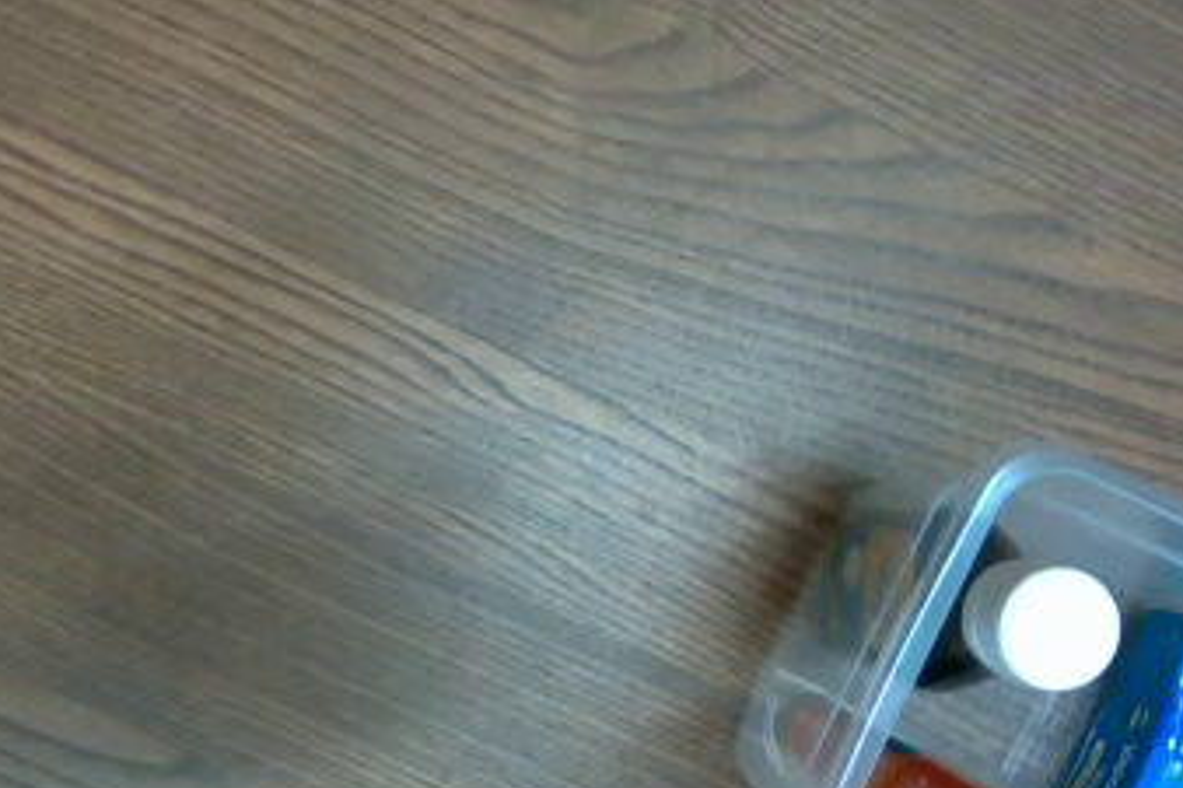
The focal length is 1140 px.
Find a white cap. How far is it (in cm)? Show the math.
Pixel: (1037, 607)
Opposite edges: (1030, 684), (1048, 567)
Size in the image = sqrt((1048 - 1030)**2 + (684 - 567)**2) = 118 px
Physical size ~ 2.8 cm
Distance = focal length * physical size / size in the image = 1140 * 2.8 / 118 = 27.1 cm
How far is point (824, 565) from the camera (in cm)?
38.2
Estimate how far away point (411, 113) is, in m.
0.37
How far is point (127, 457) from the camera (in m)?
0.36
